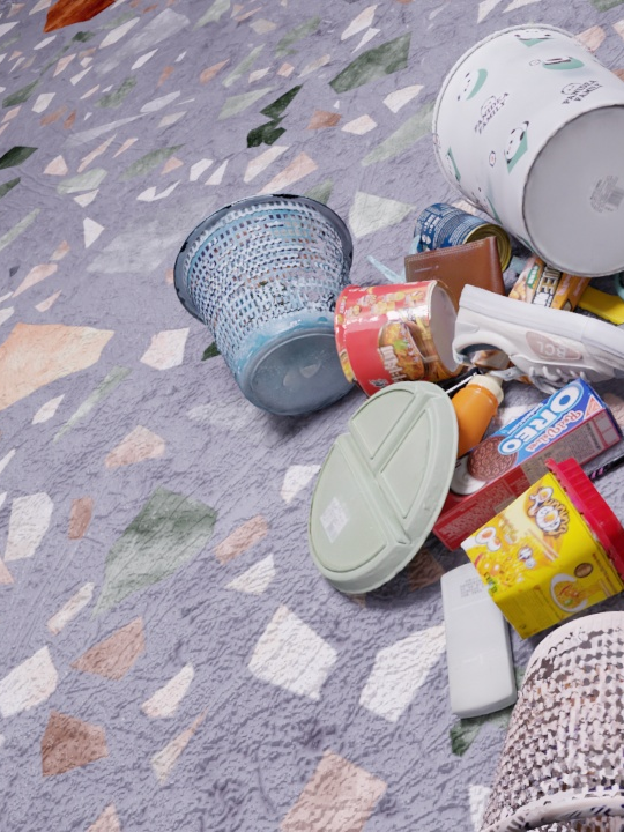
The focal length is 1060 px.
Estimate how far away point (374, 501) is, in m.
1.056
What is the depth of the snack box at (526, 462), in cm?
104.2
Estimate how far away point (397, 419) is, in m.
1.164
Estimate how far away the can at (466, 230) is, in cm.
130.3
